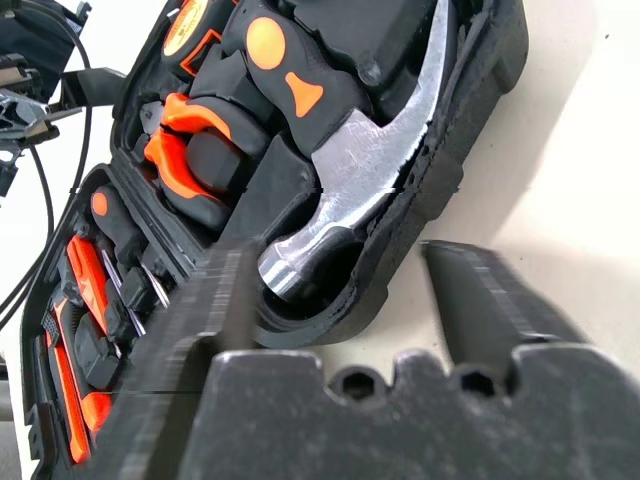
Input: What depth would a depth sensor at the camera report for the polished steel-headed hammer at pixel (x=351, y=191)?
[A] 8 cm
[B] 13 cm
[C] 5 cm
Output: [B] 13 cm
Input: How far away does the spot at (x=169, y=74) sit from the point where this was shot?
[A] 26 cm
[B] 41 cm
Output: [A] 26 cm
Input: At what distance from the camera does the spot at (x=383, y=385) appear?
[A] 3 cm
[B] 6 cm
[C] 11 cm
Output: [B] 6 cm
Input: What's the distance from my viewpoint to the spot at (x=127, y=151)?
[A] 26 cm
[B] 65 cm
[C] 41 cm
Output: [A] 26 cm
Input: Distance from camera to the spot at (x=176, y=20) minus distance to the spot at (x=266, y=317): what is it?
[A] 51 cm
[B] 12 cm
[C] 20 cm
[D] 32 cm
Output: [B] 12 cm
Input: how far apart the spot at (x=266, y=317) and the polished steel-headed hammer at pixel (x=351, y=191)
[A] 8 cm
[B] 5 cm
Output: [B] 5 cm
Input: How far is it from the spot at (x=526, y=162) over to the spot at (x=176, y=20)?
[A] 24 cm
[B] 185 cm
[C] 47 cm
[D] 93 cm
Output: [A] 24 cm
Input: Is the spot at (x=182, y=291) more distant from the camera than 4 cm?
[A] No
[B] Yes
Output: [B] Yes
